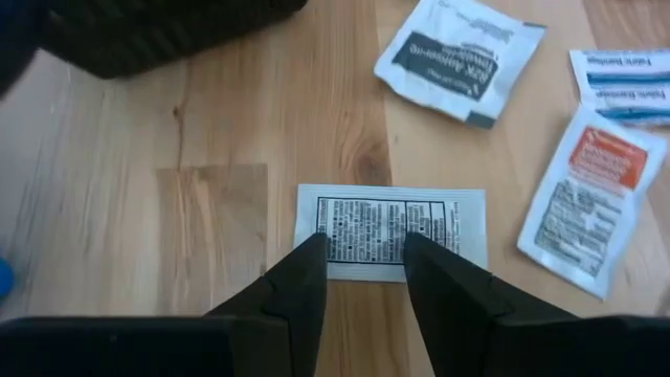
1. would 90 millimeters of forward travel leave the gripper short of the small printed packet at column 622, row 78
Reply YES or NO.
NO
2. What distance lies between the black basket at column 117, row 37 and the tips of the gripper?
Roughly 107 millimeters.
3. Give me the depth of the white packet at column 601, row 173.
118 millimeters from the camera.
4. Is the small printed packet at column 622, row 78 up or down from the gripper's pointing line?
Go up.
